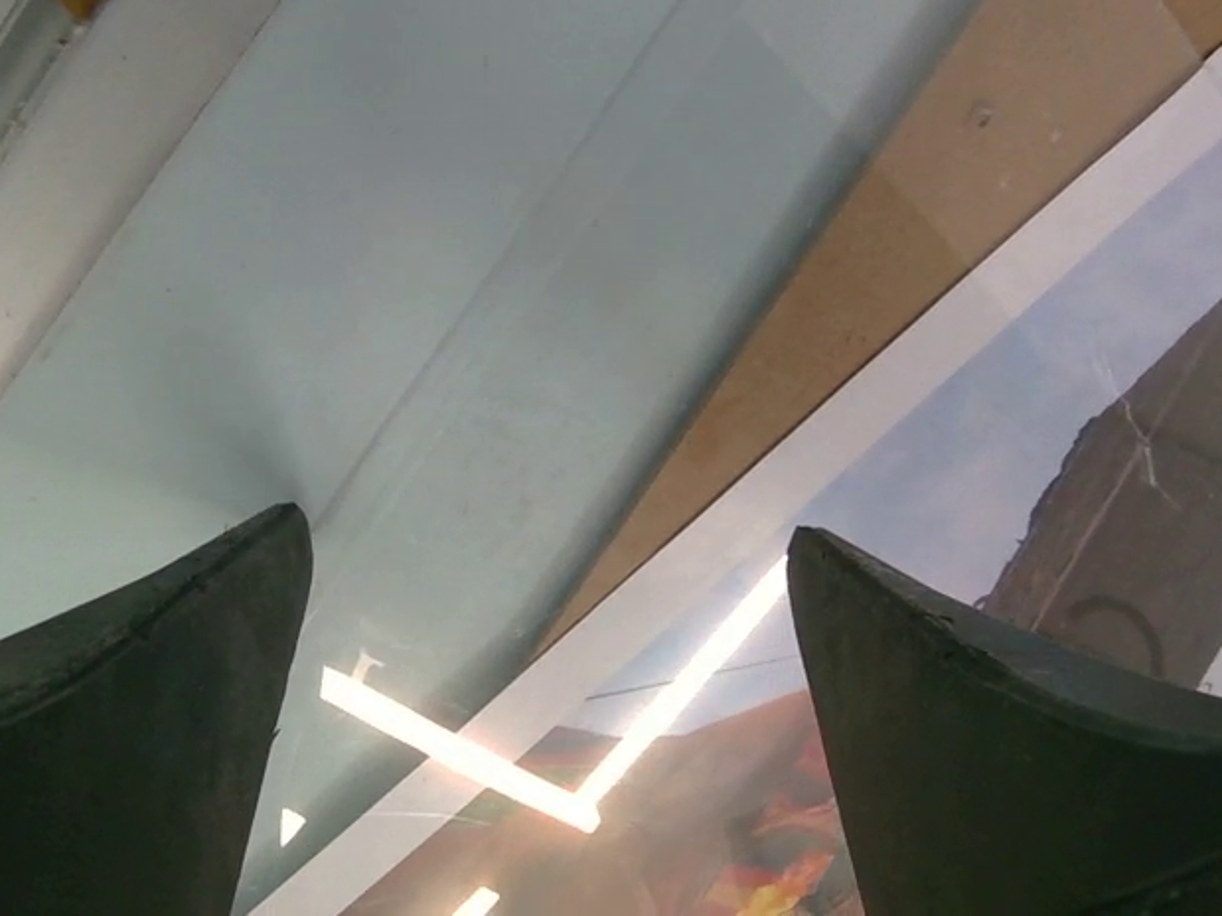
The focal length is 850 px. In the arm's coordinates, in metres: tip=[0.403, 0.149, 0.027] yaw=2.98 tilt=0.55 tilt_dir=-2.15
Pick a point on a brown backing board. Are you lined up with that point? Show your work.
Brown backing board: pixel (1084, 42)
Going straight down, the gripper lands at: (525, 513)
Error right in the image ≈ 0.100 m
Error up in the image ≈ 0.081 m
Image right, in the arm's axes = (cos(yaw), sin(yaw)) = (cos(2.98), sin(2.98)) = (-0.987, 0.161)
Image up, in the arm's axes = (-sin(yaw), cos(yaw)) = (-0.161, -0.987)
Move = error right * image right + error up * image up = 0.100 * (-0.987, 0.161) + 0.081 * (-0.161, -0.987) = (-0.112, -0.064) m
Goal = tip + move = (0.403, 0.149) + (-0.112, -0.064) = (0.291, 0.085) m
Distance to move = sqrt((-0.112)^2 + (-0.064)^2) = 0.129 m
Lined up (within 0.02 m)? 0.129 >= 0.02, so no
